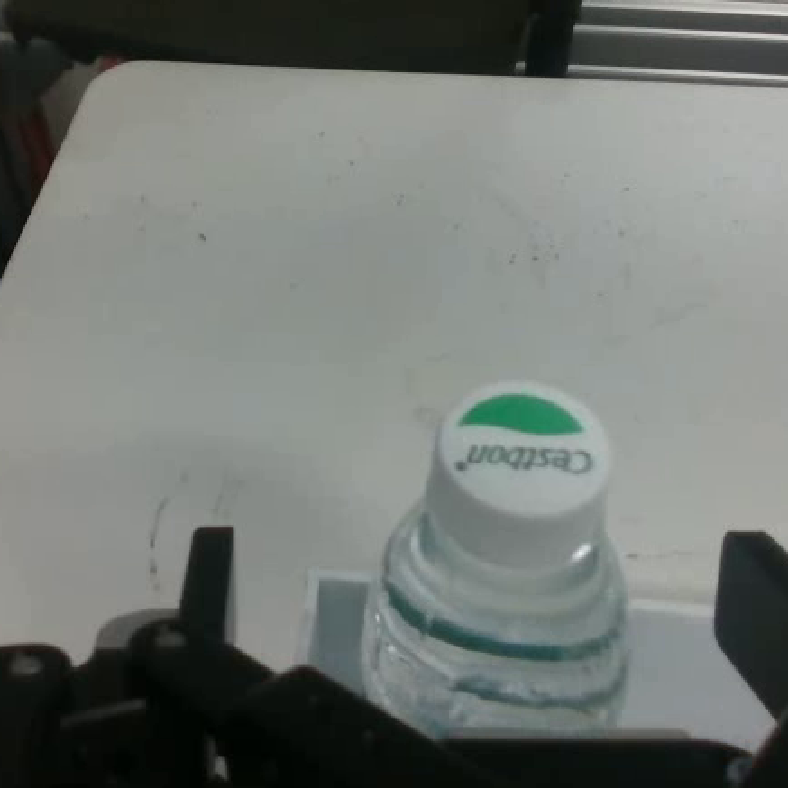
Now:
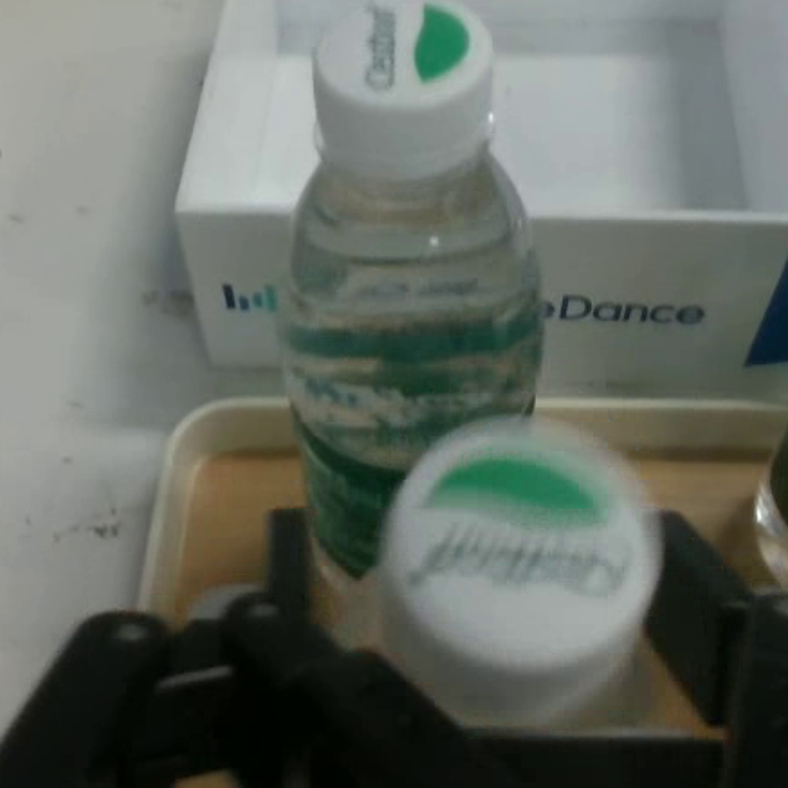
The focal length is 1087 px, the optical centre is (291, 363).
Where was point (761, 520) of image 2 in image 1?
out of view
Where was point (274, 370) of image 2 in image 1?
out of view
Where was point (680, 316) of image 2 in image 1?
out of view
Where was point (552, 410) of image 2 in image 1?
out of view
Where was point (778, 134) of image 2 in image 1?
out of view
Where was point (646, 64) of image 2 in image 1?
out of view
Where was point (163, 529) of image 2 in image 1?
out of view
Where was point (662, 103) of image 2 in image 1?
out of view
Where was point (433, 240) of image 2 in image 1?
out of view
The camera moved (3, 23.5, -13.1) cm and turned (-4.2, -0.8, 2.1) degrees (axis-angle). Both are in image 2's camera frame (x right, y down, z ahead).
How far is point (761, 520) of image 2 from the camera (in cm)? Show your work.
Match in image 1: out of view, so can't triangulate
Estimated depth ≈ 30.7 cm
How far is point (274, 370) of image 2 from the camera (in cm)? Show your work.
Match in image 1: out of view, so can't triangulate
Estimated depth ≈ 38.1 cm
